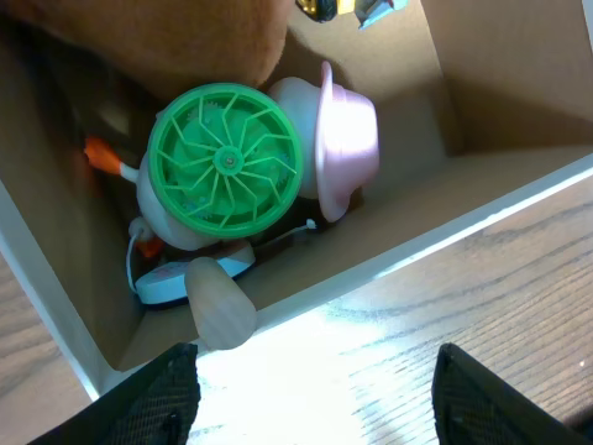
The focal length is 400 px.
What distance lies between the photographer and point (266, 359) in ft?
0.73

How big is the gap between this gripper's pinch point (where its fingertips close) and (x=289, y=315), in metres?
0.02

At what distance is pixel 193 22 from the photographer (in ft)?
0.39

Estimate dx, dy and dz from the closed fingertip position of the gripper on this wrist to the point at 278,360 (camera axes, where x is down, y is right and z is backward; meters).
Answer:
(0.043, -0.012, -0.128)

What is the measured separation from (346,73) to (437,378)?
16.1cm

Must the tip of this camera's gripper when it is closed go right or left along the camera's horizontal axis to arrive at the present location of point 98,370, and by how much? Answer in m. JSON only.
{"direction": "left", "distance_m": 0.055}

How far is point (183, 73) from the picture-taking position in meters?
0.13

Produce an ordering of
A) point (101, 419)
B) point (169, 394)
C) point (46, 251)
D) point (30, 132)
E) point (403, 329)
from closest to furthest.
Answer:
1. point (101, 419)
2. point (169, 394)
3. point (46, 251)
4. point (30, 132)
5. point (403, 329)

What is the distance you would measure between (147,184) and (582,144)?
0.16 meters

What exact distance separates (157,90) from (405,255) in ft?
0.35

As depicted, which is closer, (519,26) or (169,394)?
(169,394)

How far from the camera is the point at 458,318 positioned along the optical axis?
9.51 inches

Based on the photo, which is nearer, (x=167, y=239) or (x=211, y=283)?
(x=211, y=283)

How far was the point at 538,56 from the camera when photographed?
14.9cm

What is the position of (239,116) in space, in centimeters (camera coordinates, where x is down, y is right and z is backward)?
(-3.6, -1.9, -13.6)

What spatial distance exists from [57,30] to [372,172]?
127mm

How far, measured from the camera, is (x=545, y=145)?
6.46 inches

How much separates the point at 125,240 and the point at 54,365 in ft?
0.25

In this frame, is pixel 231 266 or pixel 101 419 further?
pixel 231 266

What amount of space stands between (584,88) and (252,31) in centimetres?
11.5

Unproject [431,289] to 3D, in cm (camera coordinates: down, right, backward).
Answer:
(4.0, 8.0, -23.5)

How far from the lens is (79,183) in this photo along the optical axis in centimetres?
15.6

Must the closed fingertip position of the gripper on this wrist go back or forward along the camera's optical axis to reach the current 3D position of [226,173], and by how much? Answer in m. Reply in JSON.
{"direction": "forward", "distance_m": 0.030}

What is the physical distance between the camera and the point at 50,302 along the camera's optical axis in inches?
4.01

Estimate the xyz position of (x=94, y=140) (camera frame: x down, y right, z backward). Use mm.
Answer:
(-35, -86, -172)

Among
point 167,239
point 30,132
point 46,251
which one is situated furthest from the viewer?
point 167,239

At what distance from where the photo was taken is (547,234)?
245 mm
